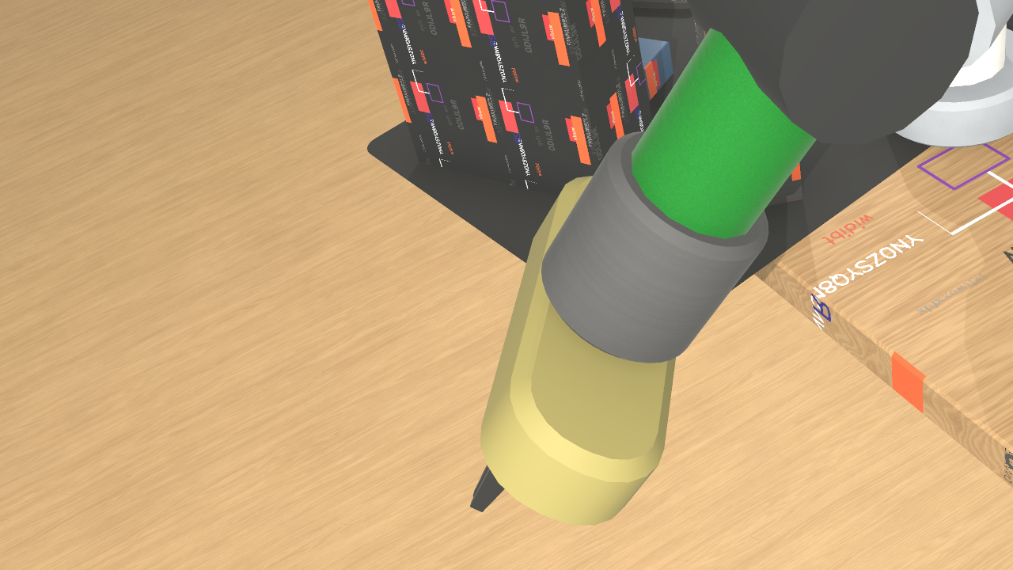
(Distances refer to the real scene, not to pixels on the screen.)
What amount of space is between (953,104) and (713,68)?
52.3 cm

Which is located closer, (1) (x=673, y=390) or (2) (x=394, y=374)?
(1) (x=673, y=390)

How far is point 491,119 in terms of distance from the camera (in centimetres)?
89.3

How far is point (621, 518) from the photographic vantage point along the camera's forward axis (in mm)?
1600

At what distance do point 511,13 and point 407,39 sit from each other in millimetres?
100

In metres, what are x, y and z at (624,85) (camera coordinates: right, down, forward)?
(0.075, -0.127, 0.861)

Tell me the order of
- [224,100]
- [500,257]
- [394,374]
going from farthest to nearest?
1. [224,100]
2. [500,257]
3. [394,374]

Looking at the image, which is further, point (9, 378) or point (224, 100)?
point (224, 100)

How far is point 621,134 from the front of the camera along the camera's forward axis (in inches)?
34.37

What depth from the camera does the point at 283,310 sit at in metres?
2.03

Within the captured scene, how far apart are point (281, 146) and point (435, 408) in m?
0.76

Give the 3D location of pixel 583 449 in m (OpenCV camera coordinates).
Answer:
(0.022, 0.047, 0.385)

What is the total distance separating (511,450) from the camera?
1.289ft

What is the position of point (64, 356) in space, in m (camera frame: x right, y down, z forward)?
(-0.673, 0.109, 2.057)

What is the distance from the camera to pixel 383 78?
246.7cm

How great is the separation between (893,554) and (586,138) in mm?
831

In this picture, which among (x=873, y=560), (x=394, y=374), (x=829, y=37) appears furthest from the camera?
(x=394, y=374)

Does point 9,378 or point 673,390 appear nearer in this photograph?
point 673,390

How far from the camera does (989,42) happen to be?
795mm

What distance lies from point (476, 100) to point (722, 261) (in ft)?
1.71

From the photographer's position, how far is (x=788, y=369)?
172.0cm

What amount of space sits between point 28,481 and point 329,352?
1.473 ft

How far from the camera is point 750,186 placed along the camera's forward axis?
0.38 metres
